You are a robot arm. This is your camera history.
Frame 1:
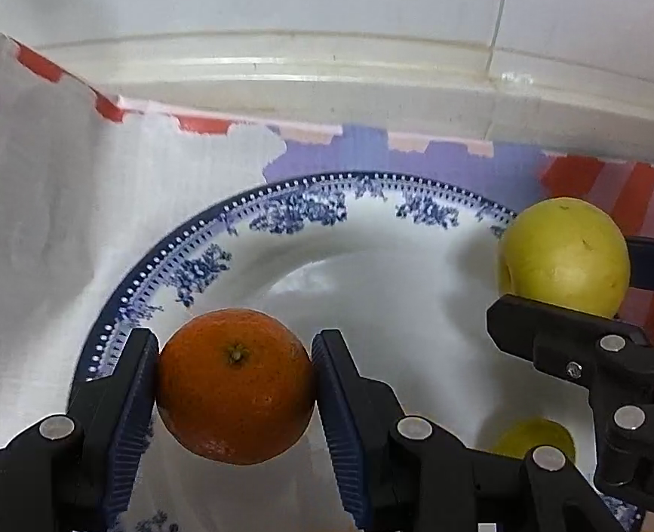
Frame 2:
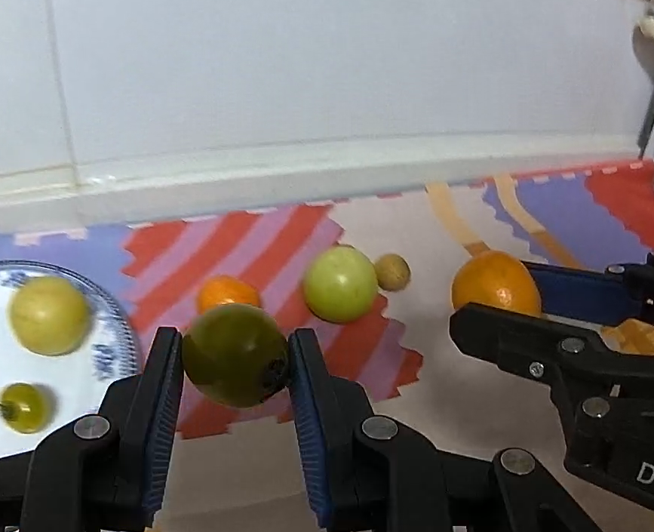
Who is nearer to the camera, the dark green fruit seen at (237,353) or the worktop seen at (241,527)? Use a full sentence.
From the camera's viewpoint, the closer of the dark green fruit seen at (237,353) and the worktop seen at (241,527) is the dark green fruit.
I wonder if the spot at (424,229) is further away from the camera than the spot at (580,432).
yes
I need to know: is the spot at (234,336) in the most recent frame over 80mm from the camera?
yes
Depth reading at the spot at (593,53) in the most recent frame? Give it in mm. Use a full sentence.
In camera coordinates, the spot at (593,53) in the most recent frame has a depth of 433mm.
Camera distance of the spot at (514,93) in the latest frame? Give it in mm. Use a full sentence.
The distance between the lens and the spot at (514,93) in the latest frame is 429mm.
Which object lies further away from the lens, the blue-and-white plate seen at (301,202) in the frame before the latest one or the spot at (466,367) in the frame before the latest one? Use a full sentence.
When the blue-and-white plate seen at (301,202) in the frame before the latest one and the spot at (466,367) in the frame before the latest one are compared by camera distance, the farther is the blue-and-white plate seen at (301,202) in the frame before the latest one.
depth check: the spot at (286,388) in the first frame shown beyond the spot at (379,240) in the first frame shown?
no
